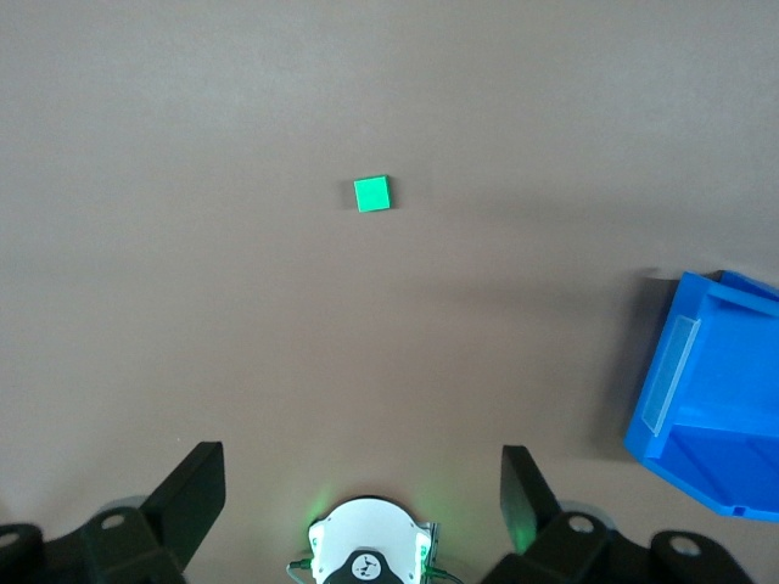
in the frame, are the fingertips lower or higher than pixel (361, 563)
higher

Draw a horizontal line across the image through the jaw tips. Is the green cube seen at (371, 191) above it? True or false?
true

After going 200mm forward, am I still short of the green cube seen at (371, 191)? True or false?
true

